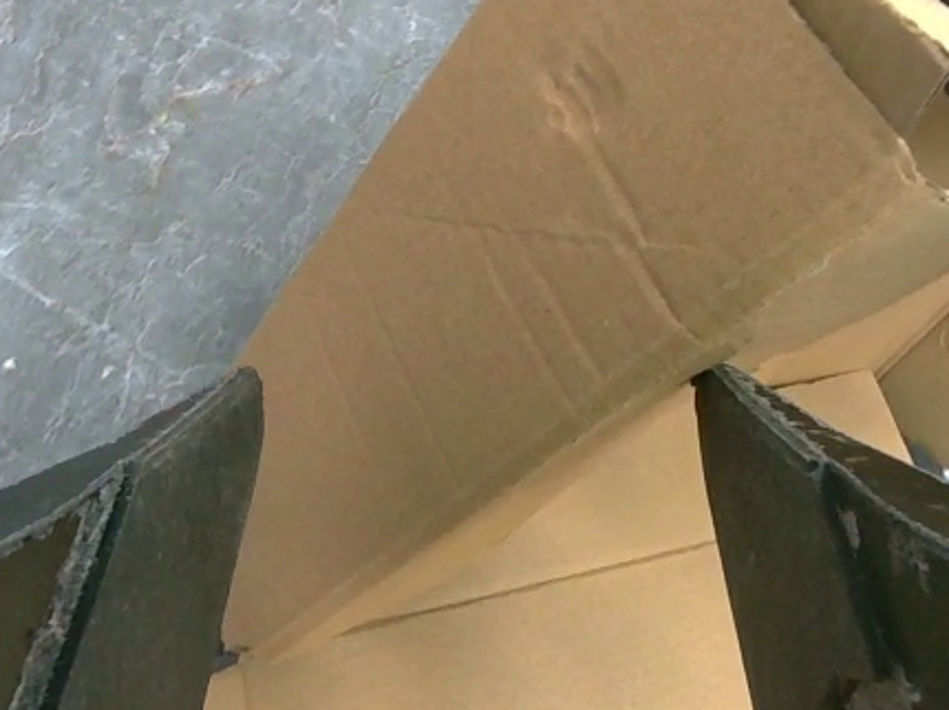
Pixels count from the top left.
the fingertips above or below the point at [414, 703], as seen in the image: above
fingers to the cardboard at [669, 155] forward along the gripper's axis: 9 millimeters
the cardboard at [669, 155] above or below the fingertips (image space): above
